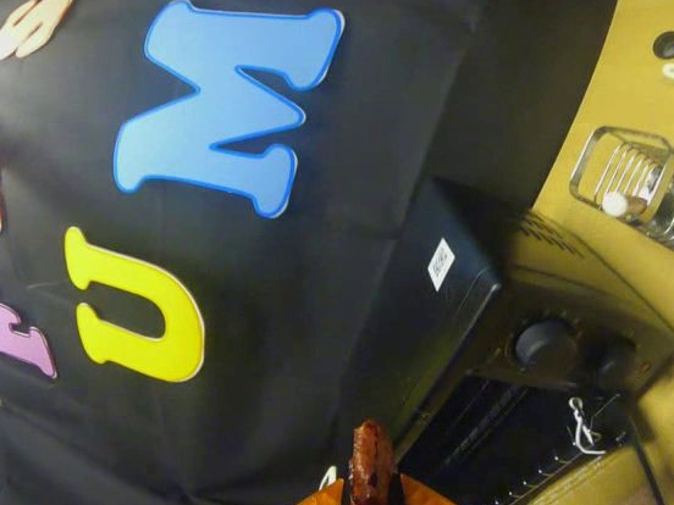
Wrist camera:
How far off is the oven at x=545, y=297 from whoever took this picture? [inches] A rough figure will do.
7 inches.
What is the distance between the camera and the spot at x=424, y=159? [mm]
497 millimetres.
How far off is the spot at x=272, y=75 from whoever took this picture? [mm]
478 millimetres.
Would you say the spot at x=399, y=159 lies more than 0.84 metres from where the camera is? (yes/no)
No.
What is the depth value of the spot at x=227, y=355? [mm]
651 millimetres.
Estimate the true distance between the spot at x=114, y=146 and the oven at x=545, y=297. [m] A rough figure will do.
0.62 metres.
